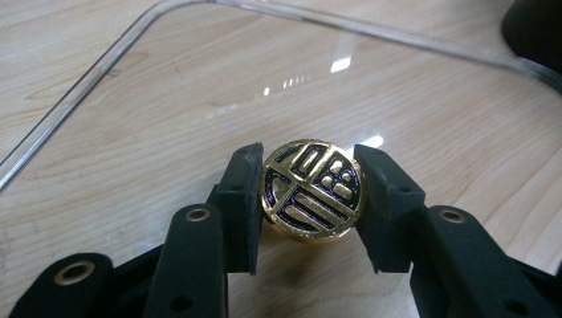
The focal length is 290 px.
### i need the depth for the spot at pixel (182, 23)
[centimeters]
17.4 cm

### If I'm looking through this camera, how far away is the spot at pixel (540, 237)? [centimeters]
11.5 cm

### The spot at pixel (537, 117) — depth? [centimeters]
14.5 cm

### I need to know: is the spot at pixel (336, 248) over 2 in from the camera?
Yes

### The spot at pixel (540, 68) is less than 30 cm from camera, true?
Yes

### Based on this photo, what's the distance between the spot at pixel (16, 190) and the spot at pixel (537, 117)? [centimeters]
24.5 cm

